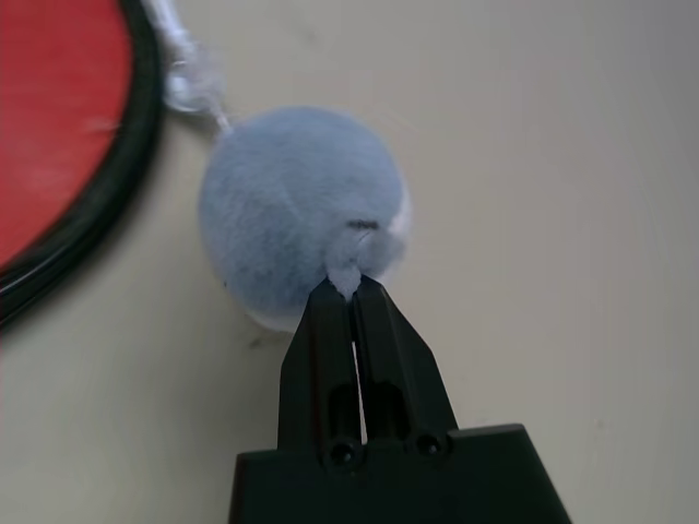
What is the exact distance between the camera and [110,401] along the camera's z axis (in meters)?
0.16

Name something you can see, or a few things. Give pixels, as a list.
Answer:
- pom-pom (300, 224)
- short white cord (187, 82)

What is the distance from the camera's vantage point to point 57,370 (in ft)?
0.48

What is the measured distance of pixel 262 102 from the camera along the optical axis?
0.19 m

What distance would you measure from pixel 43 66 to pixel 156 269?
3.33 inches

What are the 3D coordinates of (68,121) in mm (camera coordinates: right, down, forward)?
(-102, -52, 158)

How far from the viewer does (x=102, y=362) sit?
155 mm

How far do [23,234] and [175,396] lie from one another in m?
0.08

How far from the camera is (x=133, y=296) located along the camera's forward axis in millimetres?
163

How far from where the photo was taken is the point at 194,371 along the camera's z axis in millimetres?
172

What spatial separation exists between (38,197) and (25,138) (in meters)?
0.02

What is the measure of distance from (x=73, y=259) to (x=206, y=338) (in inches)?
2.24

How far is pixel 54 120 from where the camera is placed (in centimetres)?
15.6

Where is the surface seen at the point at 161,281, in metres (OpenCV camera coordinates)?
(-0.071, 0.008, 0.168)

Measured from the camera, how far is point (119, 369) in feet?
0.52
